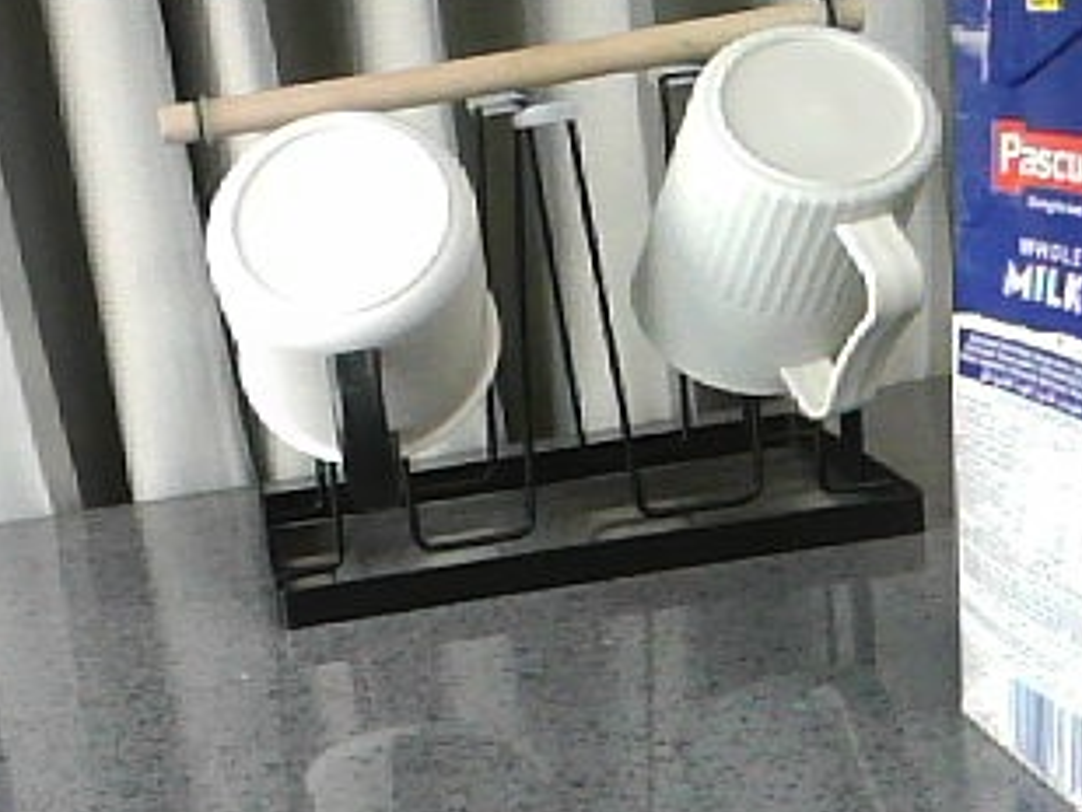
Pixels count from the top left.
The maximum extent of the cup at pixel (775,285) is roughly 118 millimeters.
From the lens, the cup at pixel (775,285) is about 541 millimeters away.
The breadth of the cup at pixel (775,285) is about 83 millimeters.
